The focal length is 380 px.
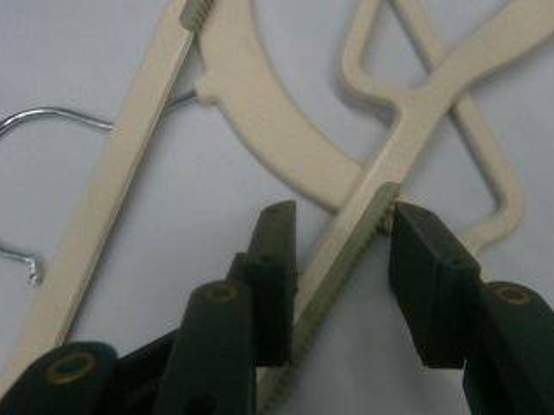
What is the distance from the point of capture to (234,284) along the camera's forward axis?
71 mm

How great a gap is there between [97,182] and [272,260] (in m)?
0.07

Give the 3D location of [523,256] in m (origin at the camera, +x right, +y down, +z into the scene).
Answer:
(0.073, 0.015, 0.105)

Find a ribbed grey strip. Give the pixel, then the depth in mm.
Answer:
(350, 251), 105 mm

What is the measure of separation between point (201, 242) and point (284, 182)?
3.1cm

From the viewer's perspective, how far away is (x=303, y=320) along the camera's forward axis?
0.336 feet

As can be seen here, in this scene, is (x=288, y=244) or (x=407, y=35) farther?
(x=407, y=35)

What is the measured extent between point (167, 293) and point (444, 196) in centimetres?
8.7

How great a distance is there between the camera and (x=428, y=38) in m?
0.12

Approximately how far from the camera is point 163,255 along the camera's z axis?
115 millimetres

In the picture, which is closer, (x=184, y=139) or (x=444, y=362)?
(x=444, y=362)

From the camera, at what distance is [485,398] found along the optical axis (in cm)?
6.1

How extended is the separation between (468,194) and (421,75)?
4.0cm

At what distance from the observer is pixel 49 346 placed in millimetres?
113

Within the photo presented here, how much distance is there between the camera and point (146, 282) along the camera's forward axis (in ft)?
0.38

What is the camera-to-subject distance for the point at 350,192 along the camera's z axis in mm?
111

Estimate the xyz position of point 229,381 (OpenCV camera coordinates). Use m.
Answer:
(-0.006, 0.023, 0.051)

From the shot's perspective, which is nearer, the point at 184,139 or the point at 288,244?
the point at 288,244
